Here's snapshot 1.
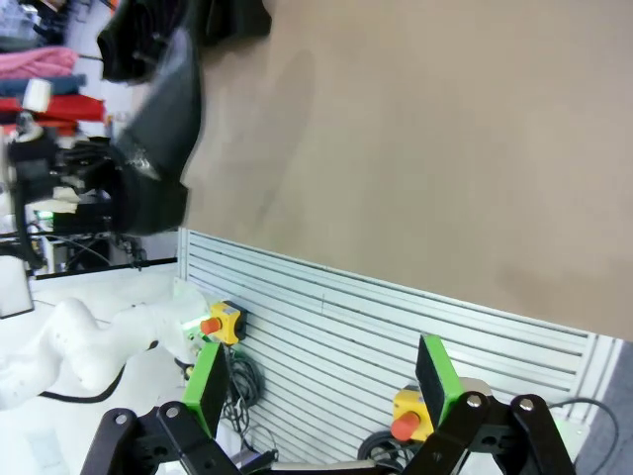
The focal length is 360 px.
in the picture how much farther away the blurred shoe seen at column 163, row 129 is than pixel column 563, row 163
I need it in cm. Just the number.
6.8
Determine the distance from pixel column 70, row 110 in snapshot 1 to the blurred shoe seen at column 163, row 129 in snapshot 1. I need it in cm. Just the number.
159.5
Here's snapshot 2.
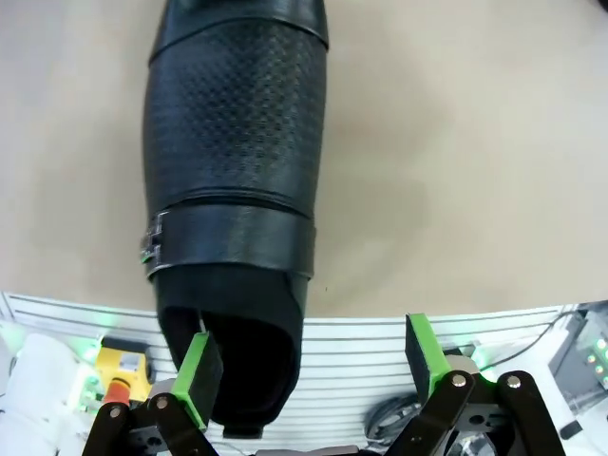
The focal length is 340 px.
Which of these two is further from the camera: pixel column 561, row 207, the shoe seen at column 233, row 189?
pixel column 561, row 207
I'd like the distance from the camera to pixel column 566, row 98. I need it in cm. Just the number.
18.1
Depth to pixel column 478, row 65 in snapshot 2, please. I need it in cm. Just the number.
17.1
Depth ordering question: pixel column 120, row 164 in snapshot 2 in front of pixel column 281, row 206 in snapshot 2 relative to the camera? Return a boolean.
False
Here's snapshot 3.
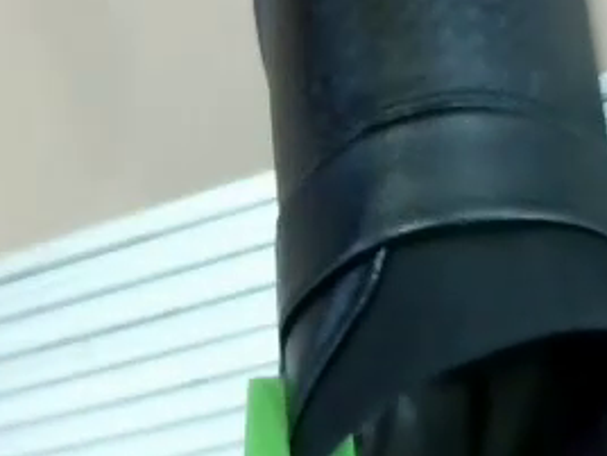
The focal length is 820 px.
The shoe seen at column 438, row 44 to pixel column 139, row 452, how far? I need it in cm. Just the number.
56.8
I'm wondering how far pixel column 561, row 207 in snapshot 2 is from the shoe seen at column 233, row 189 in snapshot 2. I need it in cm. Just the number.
25.6
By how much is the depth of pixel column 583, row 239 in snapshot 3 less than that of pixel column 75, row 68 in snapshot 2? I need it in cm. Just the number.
3.6
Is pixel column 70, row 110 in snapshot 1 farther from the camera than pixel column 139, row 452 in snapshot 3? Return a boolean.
True
